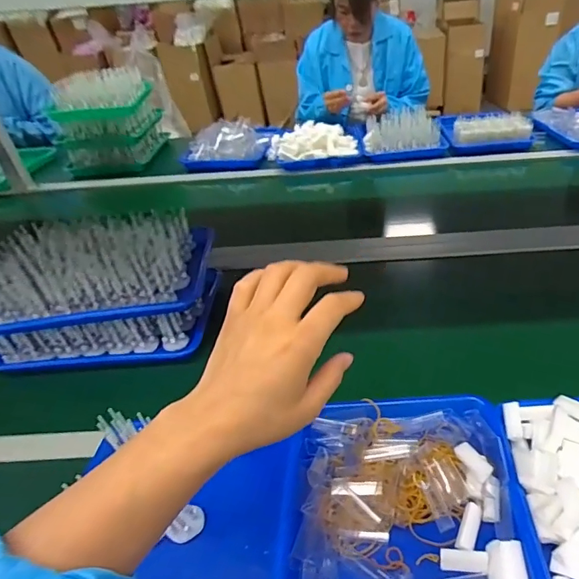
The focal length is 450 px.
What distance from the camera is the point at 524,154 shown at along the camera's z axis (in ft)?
4.191

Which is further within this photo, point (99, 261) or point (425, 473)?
point (99, 261)

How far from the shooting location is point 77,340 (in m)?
0.798

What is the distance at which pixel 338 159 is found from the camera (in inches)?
53.60

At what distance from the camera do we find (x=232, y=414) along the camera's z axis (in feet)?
0.866

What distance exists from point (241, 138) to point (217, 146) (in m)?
0.079

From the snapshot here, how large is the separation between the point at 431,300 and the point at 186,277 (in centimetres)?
97.9

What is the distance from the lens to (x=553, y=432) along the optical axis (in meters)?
0.447

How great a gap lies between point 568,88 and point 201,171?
1.363 metres

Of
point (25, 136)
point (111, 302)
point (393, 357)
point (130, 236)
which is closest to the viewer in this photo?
point (111, 302)

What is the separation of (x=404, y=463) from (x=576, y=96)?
1.665 metres

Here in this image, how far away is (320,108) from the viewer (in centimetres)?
173.2

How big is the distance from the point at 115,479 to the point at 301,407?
109 millimetres

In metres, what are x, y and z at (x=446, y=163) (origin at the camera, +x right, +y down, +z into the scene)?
(0.478, -0.367, 1.325)

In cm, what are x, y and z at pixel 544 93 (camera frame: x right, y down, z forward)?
(99.4, -74.8, 168.0)

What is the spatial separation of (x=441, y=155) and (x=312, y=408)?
1233mm

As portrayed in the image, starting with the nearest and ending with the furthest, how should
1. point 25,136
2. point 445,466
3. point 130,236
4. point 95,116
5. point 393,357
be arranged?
point 445,466 < point 130,236 < point 393,357 < point 95,116 < point 25,136

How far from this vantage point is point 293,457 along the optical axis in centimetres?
50.2

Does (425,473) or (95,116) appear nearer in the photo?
(425,473)

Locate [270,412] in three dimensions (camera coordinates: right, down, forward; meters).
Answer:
(-0.009, 0.077, 0.273)

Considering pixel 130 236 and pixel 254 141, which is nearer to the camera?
pixel 130 236

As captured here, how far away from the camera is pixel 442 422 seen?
51.7 centimetres

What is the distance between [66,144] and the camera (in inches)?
62.28
